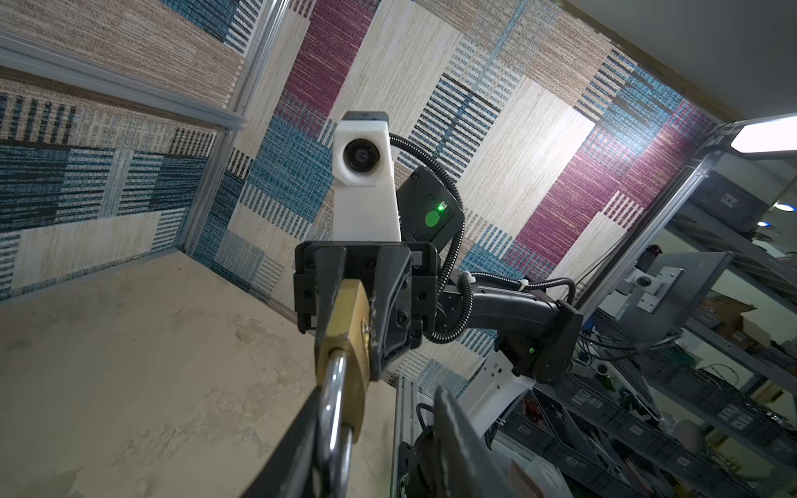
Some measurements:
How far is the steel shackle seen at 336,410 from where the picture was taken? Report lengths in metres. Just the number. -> 0.077
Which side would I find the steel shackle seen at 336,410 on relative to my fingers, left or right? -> left
